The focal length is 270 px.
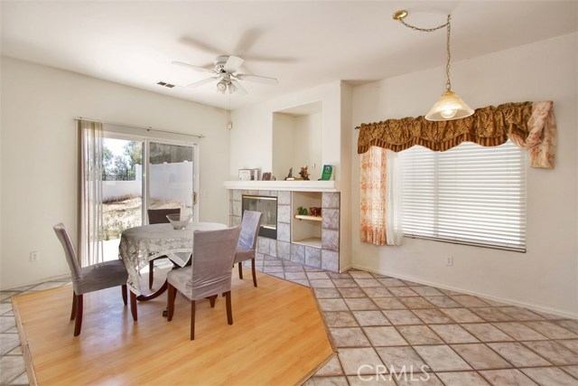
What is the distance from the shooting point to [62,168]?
353 cm

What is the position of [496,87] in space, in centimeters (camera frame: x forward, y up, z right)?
(300, 117, 230)

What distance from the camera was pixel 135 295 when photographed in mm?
2500

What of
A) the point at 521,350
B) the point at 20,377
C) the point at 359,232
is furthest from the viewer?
the point at 359,232

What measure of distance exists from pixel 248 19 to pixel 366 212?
9.11ft

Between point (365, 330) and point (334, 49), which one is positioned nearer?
point (365, 330)

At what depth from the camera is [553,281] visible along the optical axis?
2.73 meters

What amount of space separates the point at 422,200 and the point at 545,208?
1.19 meters

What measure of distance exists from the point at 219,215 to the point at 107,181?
2.01 m

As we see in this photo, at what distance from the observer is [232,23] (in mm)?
2467

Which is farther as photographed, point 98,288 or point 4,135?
point 4,135

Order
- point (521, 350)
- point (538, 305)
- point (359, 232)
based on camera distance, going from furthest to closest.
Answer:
point (359, 232) → point (538, 305) → point (521, 350)

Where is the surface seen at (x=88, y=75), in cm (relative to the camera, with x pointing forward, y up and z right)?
(370, 161, -276)

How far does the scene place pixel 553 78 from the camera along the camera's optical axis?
8.90ft

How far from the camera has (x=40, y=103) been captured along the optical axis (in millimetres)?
3357

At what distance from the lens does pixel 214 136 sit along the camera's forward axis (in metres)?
5.27

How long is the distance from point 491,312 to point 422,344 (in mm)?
1139

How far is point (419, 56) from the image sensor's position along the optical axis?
10.2 ft

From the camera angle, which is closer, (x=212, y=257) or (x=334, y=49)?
(x=212, y=257)

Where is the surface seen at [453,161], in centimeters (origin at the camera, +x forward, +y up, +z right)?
(329, 39, 201)

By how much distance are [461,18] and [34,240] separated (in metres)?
5.26

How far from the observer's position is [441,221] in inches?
135

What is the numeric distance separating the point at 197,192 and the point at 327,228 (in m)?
2.55
